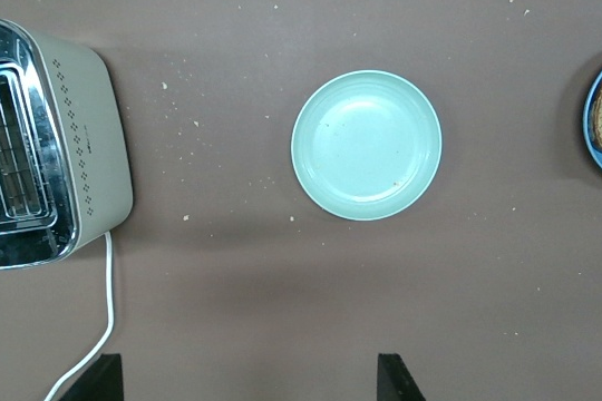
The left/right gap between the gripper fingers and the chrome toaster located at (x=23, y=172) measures 26.0 cm to the left.
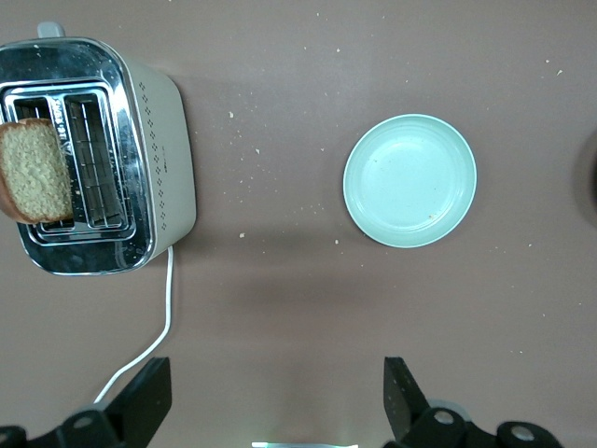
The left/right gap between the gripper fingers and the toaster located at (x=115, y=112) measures 18.0 cm to the left.
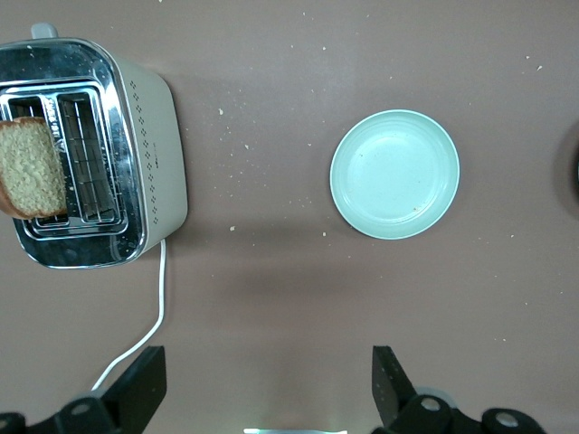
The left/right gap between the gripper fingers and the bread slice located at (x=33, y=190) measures 26.4 cm to the left.
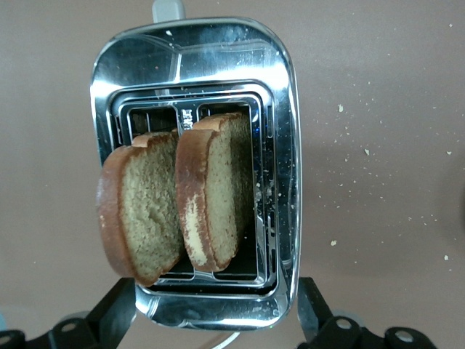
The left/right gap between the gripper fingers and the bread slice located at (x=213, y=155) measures 0.3 cm to the left.
